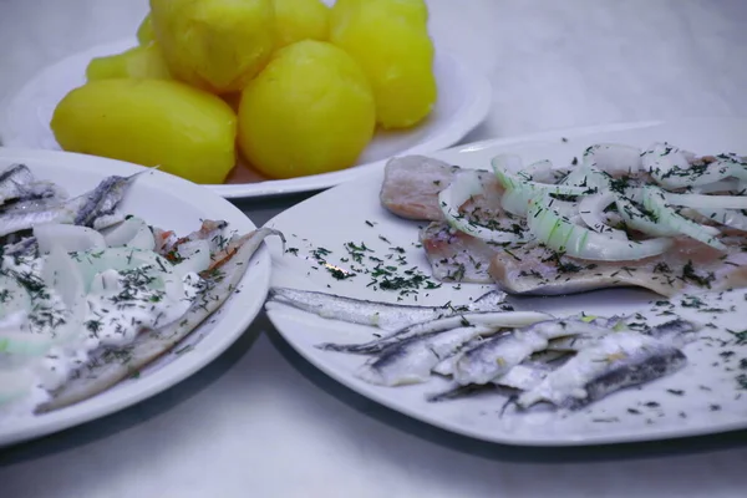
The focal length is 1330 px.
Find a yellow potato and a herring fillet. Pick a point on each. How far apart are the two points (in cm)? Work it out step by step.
Yellow potato: at (150, 126), depth ≈ 67.5 cm
Herring fillet: at (158, 338), depth ≈ 51.7 cm
Difference in the image plane ≈ 10.1 cm
Depth difference = 67.5 - 51.7 = 15.8 cm
Straight-line distance = sqrt(difference in the image plane^2 + depth difference^2) = sqrt(10.1^2 + 15.8^2) = 18.8 cm
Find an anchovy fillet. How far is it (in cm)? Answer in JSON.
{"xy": [379, 310], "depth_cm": 55.4}
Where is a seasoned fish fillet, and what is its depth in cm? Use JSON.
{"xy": [426, 187], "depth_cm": 64.9}
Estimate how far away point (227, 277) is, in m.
0.546
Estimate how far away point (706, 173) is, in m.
0.623
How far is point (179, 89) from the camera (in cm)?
69.0
